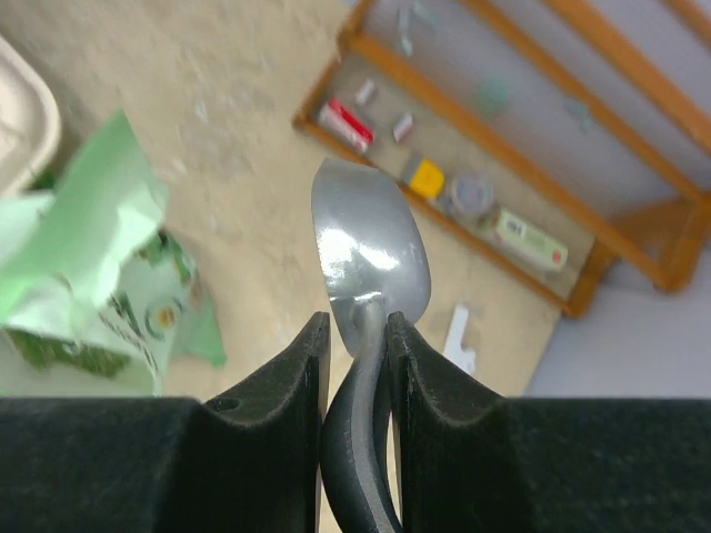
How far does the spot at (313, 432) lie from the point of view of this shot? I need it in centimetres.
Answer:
Depth: 10.0 cm.
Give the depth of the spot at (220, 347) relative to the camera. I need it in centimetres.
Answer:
Looks like 51.3 cm.
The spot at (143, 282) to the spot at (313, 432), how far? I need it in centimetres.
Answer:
~31.8 cm
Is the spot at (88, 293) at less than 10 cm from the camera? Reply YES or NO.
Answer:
NO
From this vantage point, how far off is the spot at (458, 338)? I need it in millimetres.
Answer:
597 mm from the camera.
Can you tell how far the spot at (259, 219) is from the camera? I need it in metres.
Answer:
Somewhere near 0.536 m.
